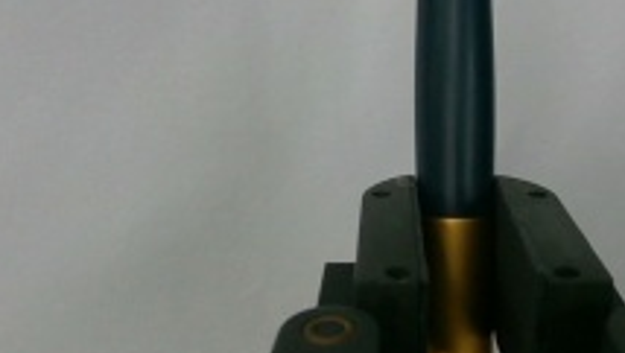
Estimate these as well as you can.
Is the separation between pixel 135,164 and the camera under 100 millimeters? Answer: No.
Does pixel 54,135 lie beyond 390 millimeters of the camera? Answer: No.
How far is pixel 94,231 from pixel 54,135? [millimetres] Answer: Approx. 26 millimeters.
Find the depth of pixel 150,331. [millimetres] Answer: Approx. 160 millimeters.
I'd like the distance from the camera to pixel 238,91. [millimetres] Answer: Approx. 162 millimeters.
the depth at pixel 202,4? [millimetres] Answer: Approx. 164 millimeters.
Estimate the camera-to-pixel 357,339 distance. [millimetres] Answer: Approx. 66 millimeters.
